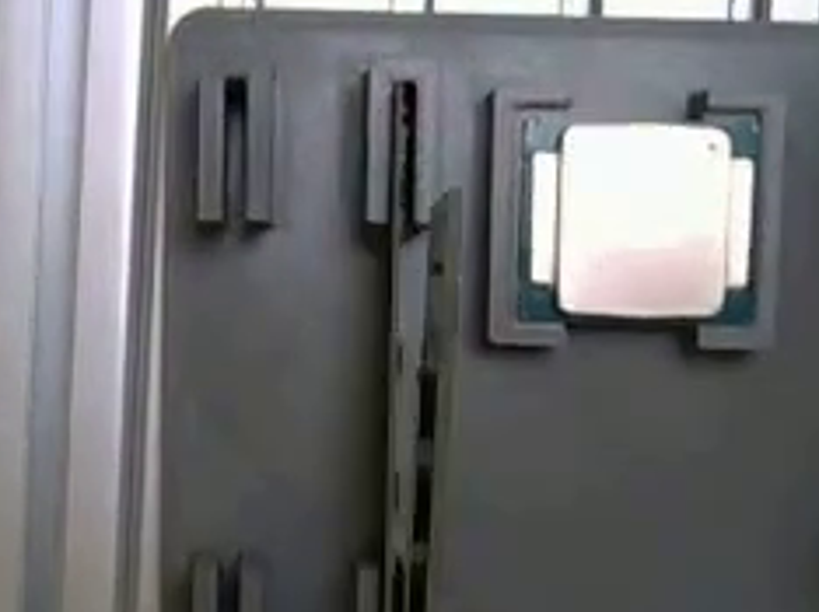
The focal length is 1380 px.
Measured across, the square silver processor comes to 1.7 in.
The distance from the camera to the square silver processor is 11.9 in.
